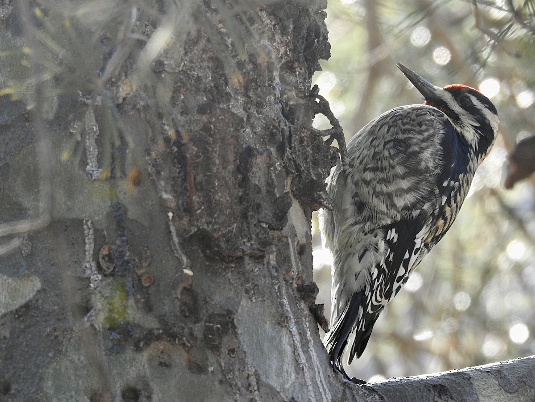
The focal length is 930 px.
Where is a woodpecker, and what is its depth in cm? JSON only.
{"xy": [397, 202], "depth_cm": 51.6}
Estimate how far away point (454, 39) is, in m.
0.628
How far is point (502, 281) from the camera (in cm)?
69.9
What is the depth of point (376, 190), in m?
0.519
